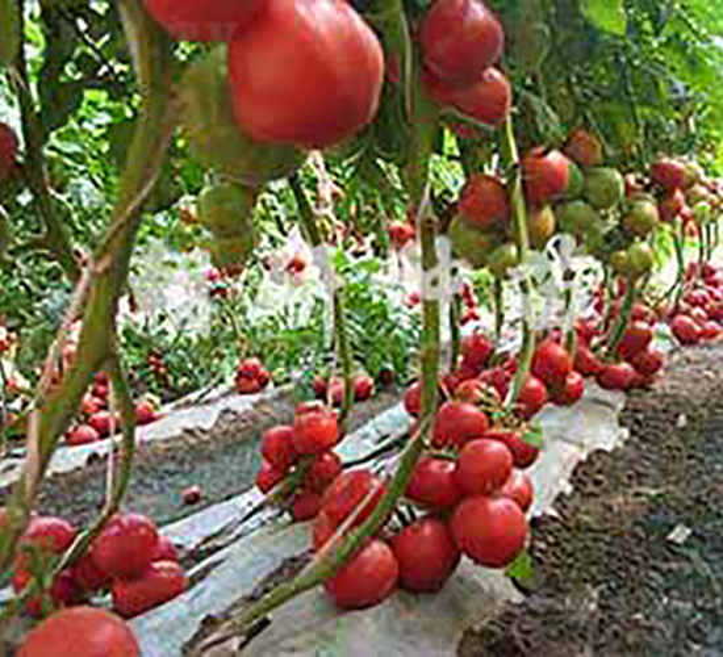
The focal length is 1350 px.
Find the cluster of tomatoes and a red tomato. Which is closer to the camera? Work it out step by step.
Cluster of tomatoes: at (101, 565), depth ≈ 136.9 cm
Red tomato: at (476, 96), depth ≈ 113.3 cm
Compare the depths: 113.3 < 136.9
Closer: red tomato
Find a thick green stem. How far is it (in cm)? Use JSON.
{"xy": [523, 256], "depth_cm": 142.0}
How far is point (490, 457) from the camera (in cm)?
139.1
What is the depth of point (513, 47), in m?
1.27
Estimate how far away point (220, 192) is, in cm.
118.3
